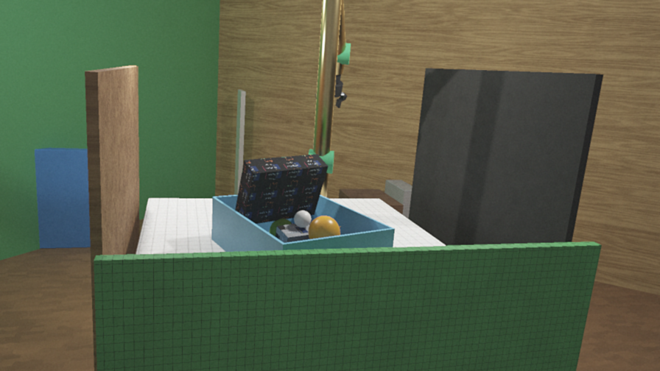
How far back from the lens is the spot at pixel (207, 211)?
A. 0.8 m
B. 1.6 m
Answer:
B
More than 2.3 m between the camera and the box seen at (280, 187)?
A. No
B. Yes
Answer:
A
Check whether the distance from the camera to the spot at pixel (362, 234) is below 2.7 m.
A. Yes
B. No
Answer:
A
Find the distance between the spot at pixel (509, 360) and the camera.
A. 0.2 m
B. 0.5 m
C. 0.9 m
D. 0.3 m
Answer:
C
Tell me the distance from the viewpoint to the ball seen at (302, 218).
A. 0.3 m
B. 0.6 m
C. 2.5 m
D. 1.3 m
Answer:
D
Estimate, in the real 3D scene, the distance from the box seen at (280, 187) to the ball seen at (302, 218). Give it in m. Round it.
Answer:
0.1 m.
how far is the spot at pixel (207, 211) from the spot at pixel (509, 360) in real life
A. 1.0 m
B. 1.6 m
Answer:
A
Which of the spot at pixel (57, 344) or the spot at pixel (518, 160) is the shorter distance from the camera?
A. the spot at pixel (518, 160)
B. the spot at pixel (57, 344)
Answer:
A
